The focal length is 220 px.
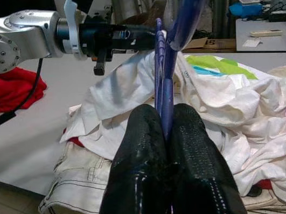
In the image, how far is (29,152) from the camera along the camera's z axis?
404 millimetres

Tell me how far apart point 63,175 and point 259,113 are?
0.269m

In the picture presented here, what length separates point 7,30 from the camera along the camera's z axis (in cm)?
26.9

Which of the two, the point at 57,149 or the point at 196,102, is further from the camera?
the point at 57,149

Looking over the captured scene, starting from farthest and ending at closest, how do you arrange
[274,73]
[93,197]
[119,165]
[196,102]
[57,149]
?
[274,73]
[57,149]
[196,102]
[93,197]
[119,165]

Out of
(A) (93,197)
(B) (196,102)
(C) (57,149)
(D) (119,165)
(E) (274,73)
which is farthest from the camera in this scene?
(E) (274,73)

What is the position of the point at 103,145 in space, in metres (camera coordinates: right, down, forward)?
(-0.060, 0.059, 0.336)

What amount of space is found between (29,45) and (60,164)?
170 millimetres

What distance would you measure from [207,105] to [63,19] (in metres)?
0.229

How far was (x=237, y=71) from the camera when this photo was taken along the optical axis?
467 mm

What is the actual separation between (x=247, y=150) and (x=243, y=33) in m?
0.913

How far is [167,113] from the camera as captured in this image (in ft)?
0.262

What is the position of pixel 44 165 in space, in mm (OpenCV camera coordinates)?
(-160, 96, 366)

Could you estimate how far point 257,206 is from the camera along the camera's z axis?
0.241 m

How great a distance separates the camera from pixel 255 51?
79.8 cm

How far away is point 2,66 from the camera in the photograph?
0.918 feet

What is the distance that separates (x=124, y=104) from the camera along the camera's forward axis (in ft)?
1.115

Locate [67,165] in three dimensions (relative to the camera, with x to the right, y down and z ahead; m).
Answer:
(-0.108, 0.083, 0.319)

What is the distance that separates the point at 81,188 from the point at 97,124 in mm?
111

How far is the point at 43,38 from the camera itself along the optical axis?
28.5cm

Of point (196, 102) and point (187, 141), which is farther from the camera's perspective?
point (196, 102)

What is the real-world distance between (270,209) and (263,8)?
4.628 ft

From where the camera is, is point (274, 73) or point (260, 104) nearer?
point (260, 104)
